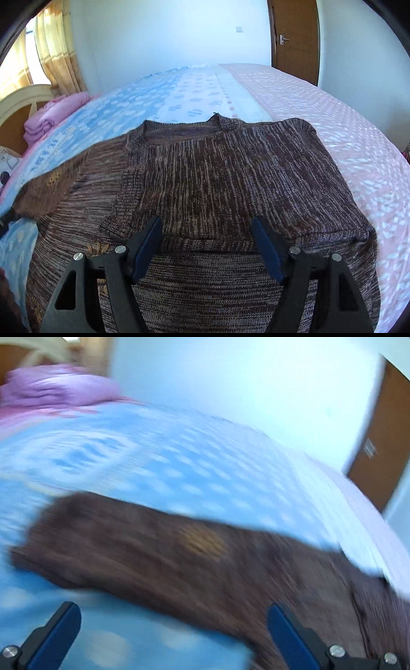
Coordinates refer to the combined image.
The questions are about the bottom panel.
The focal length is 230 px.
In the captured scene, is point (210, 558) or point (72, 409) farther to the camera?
point (72, 409)

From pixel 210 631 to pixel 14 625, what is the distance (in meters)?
0.156

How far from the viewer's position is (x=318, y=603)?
0.710 ft

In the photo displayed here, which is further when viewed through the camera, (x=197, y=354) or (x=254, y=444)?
(x=197, y=354)

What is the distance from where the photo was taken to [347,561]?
1.042ft

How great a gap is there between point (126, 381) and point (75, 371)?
1.127 m

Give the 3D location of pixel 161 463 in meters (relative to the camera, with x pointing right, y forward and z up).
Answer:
(-0.080, 0.420, 0.078)

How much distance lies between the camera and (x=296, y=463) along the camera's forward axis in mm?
861

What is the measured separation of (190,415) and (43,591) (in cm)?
106.4

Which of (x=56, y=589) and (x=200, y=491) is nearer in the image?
(x=56, y=589)

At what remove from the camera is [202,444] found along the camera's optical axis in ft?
2.017

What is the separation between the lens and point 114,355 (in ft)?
5.026

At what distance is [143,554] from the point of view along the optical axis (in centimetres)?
20.5

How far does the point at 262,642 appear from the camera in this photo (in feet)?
0.500

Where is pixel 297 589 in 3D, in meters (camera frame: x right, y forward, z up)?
(0.110, 0.227, -0.093)

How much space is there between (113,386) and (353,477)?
2.373 meters

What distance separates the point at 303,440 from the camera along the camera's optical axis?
2068 mm
